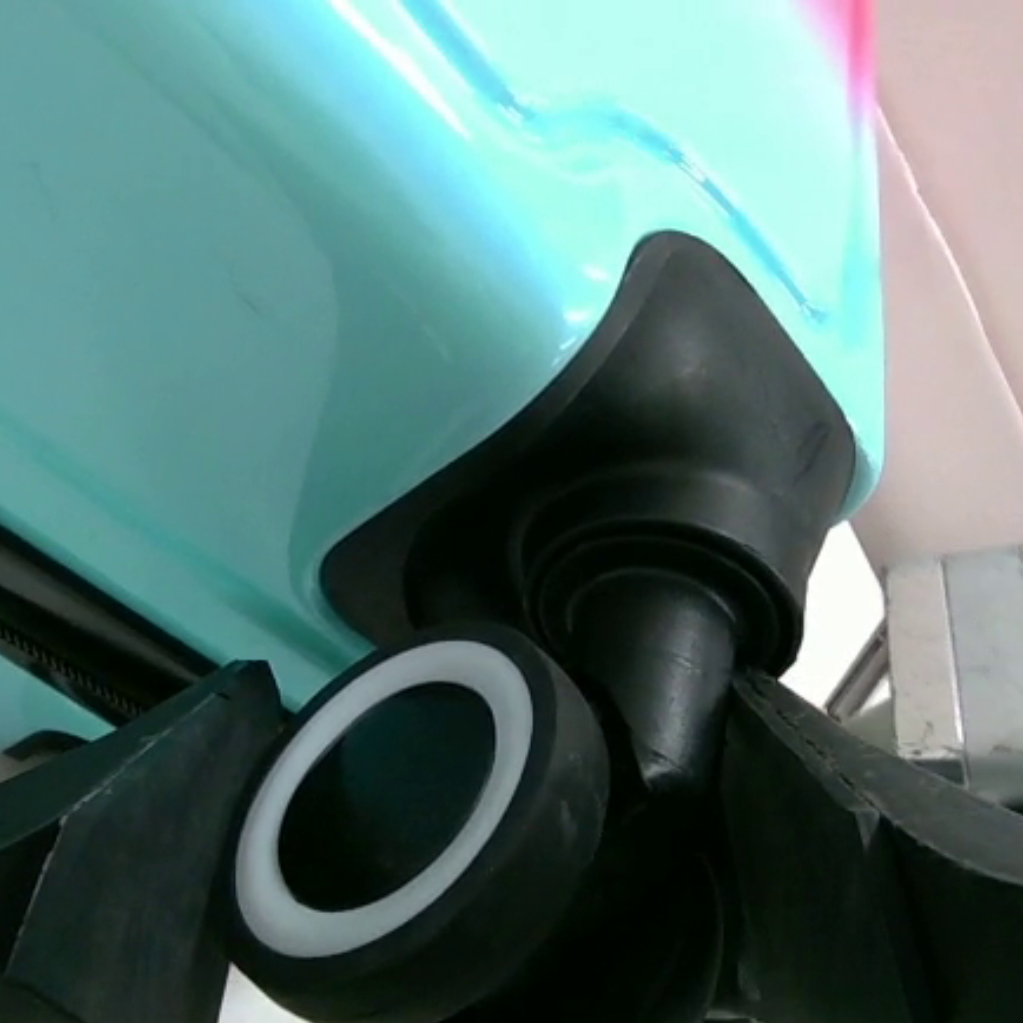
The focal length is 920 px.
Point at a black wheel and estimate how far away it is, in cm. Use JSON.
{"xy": [418, 835], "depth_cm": 10.7}
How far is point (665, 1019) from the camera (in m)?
0.11
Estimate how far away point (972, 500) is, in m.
0.73
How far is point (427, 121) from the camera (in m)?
0.11
